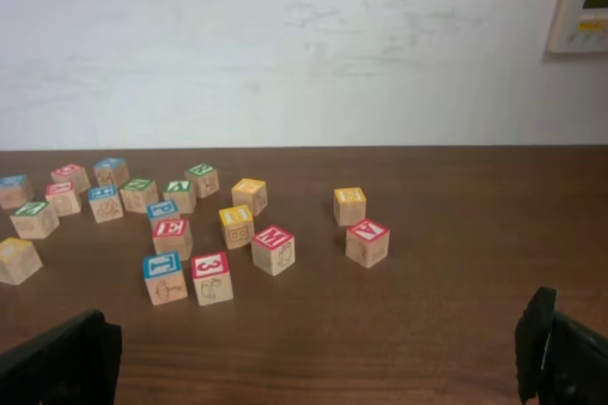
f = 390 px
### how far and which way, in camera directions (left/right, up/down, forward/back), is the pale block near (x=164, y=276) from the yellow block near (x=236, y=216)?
4.8 cm left, 4.6 cm down, 7.5 cm back

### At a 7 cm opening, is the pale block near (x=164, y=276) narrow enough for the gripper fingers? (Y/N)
Y

